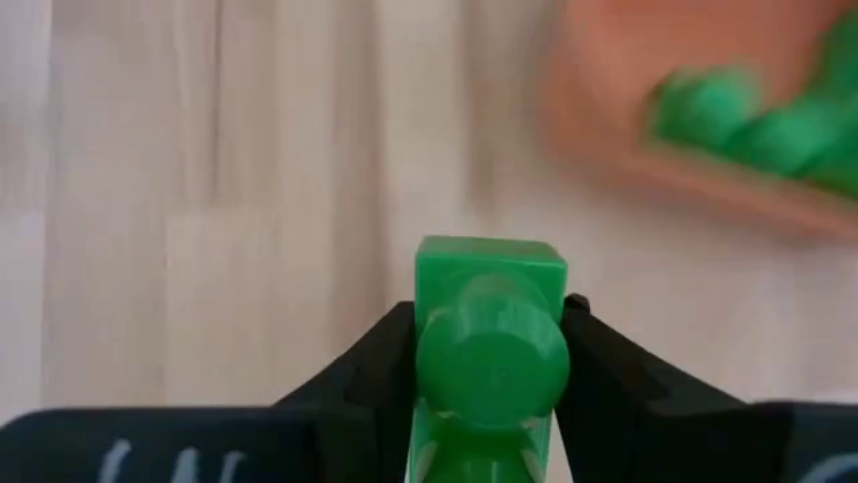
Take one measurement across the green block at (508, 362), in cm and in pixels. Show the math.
Actual size ≈ 2.6 cm
Edge pixels: (415, 358), (568, 365)
Size in pixels = √((568 - 415)² + (365 - 358)²) = 153 px
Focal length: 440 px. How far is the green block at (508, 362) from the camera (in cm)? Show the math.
Distance from the camera = focal length × actual size / size in pixels = 440 × 2.6 / 153 = 7.5 cm
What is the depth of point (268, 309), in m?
0.17
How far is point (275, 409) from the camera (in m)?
0.04
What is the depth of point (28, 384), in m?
0.17
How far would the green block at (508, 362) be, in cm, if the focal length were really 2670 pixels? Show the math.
Distance from the camera = focal length × actual size / size in pixels = 2670 × 2.6 / 153 = 45.4 cm
